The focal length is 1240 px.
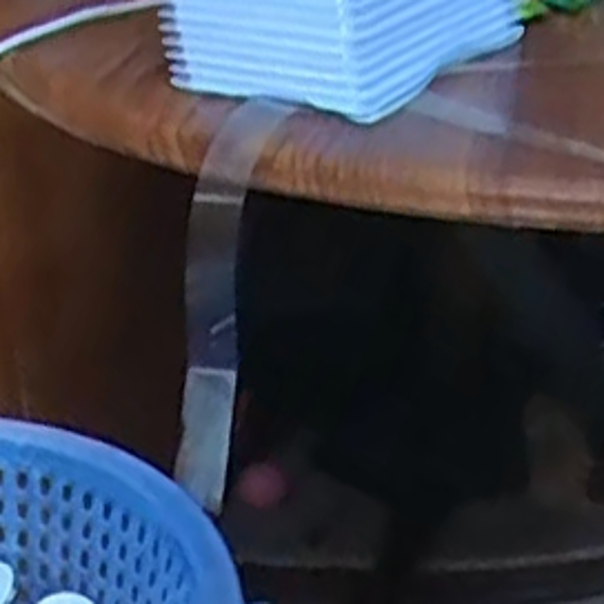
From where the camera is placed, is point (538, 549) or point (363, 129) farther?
point (538, 549)

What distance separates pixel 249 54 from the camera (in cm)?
46.3

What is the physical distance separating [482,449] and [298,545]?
295 mm

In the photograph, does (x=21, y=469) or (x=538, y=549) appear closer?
(x=21, y=469)

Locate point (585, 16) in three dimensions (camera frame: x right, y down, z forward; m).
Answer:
(0.123, -0.124, 0.536)

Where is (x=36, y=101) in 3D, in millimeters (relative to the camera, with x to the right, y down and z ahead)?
(-111, -84, 522)

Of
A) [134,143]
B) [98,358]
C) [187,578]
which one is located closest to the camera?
[187,578]

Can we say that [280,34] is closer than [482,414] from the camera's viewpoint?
Yes

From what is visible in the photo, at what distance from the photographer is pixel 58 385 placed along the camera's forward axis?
3.533ft

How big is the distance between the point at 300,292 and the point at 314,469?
0.764ft

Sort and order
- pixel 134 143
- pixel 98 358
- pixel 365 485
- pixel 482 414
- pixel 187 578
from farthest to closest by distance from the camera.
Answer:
pixel 365 485 > pixel 482 414 > pixel 98 358 > pixel 134 143 > pixel 187 578

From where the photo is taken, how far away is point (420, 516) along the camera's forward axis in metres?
1.32

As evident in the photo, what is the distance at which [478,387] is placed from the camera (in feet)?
3.81

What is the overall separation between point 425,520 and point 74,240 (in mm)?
538

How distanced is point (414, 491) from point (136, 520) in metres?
0.87

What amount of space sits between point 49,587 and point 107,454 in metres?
0.07

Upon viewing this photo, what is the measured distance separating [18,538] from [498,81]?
26.0cm

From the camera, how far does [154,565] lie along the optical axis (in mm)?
451

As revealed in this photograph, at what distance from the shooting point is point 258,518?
1407 millimetres

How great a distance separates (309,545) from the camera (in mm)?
1401

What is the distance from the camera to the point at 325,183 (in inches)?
16.56

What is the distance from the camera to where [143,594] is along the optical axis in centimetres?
45.7

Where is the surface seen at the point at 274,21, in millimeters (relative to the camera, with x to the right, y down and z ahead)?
(-10, -101, 449)
